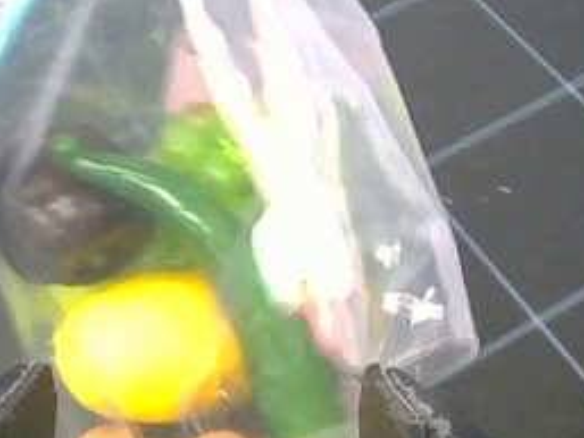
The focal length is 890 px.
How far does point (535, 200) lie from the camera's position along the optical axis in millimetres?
474

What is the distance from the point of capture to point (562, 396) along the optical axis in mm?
414

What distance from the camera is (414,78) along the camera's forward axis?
51.9 centimetres

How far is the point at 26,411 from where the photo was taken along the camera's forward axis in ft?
0.396

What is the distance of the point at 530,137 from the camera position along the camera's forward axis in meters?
0.496

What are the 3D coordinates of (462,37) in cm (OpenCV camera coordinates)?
(9.8, -10.5, 53.6)

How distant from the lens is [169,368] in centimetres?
31.2

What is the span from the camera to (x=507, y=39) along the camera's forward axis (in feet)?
1.753

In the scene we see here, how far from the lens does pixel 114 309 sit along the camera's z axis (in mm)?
317

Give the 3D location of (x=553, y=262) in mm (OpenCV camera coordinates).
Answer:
(129, 22, 453)

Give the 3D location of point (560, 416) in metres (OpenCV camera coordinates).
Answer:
(0.121, 0.090, 0.409)

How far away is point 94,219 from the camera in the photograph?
32.1 cm
